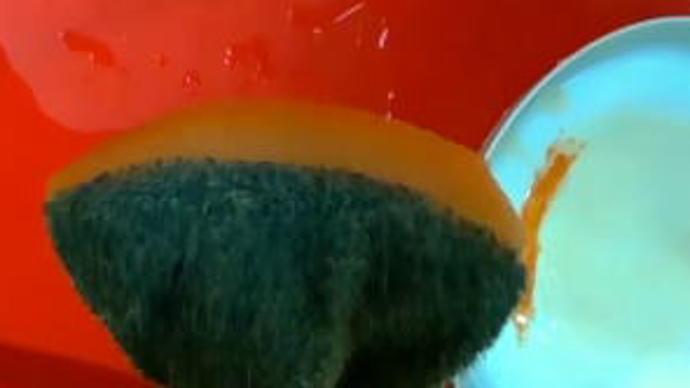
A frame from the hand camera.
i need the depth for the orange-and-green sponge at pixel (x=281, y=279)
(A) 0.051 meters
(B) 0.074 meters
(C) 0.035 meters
(B)
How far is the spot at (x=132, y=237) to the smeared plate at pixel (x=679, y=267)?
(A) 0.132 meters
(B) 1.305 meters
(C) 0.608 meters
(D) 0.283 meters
(D)
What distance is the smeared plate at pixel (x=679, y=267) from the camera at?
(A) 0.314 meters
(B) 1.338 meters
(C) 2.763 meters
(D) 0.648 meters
(A)
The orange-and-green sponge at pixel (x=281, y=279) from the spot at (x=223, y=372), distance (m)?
0.011 meters
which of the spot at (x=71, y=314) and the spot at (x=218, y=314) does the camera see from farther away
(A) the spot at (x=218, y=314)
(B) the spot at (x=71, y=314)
(B)
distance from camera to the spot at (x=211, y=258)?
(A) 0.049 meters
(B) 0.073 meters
(B)
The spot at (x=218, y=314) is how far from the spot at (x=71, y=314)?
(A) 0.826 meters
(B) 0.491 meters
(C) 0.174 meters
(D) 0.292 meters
(C)
